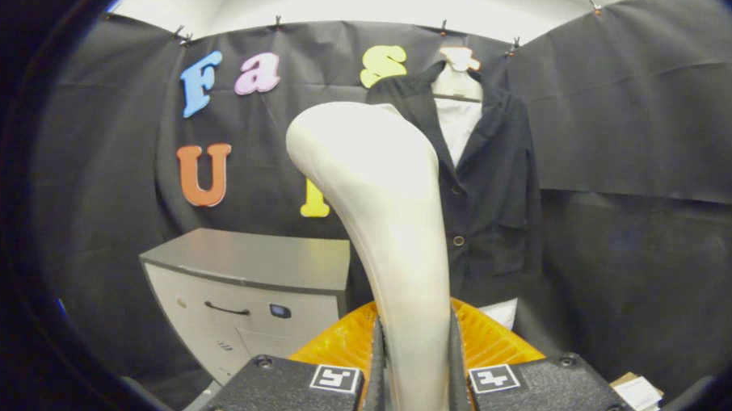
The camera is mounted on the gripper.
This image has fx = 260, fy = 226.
> distance from camera to the black jacket at x=491, y=192 in inches? Leave out the unit.
18.0
> Depth of the garment steamer at x=383, y=225 from the viewer in inches? Leave out the unit.
4.5
> Give the depth of point x=291, y=60 relative to the camera. (Unit: inches) Leave out the unit.
32.5
> Can you estimate how far the black jacket at x=491, y=192 is from the garment steamer at x=383, y=225 in inches? Leave out the unit.
16.3
> Work out how far point x=246, y=140 is from the camera's viewpoint. (Unit: inches) Leave out the unit.
34.7
> Let me know the depth of point x=509, y=113. (Unit: inches) Leave out the unit.
18.0
> how far away is point x=305, y=363 from the camera in this shot
(Unit: inches) Leave out the unit.
2.8
